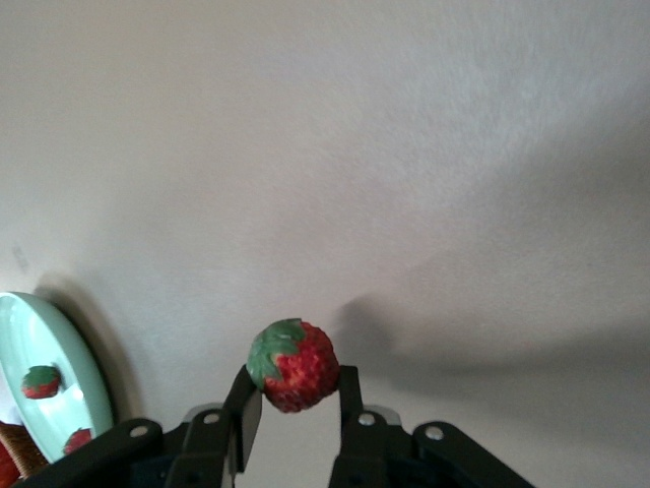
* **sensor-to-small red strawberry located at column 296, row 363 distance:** 142 mm.
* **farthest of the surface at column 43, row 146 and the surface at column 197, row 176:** The surface at column 43, row 146.
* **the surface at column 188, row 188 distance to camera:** 222 mm.
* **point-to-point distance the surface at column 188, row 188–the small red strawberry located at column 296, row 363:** 128 mm.
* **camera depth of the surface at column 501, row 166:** 130 mm.
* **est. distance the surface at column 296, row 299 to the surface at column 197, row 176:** 87 mm.
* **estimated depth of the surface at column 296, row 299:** 196 mm.
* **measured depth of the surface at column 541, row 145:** 122 mm.
